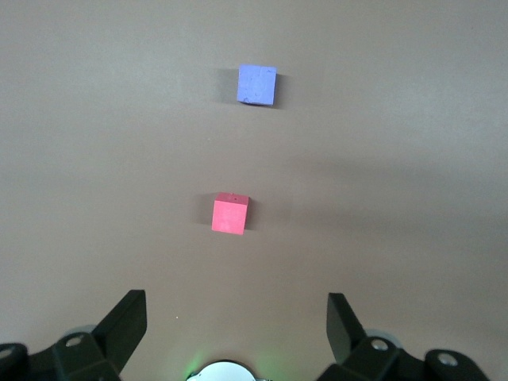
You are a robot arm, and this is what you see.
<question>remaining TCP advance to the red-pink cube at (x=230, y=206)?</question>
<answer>~40.1 centimeters.</answer>
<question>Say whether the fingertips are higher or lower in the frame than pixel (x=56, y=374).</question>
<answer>Higher.</answer>
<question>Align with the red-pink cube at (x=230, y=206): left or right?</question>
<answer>Left.</answer>
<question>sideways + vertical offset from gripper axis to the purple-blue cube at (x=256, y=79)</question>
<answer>1.0 centimeters to the right, then 22.0 centimeters up.</answer>
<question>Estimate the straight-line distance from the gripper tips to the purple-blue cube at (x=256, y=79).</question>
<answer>~42.6 centimeters.</answer>
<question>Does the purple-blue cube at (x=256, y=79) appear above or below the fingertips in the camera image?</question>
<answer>Above.</answer>
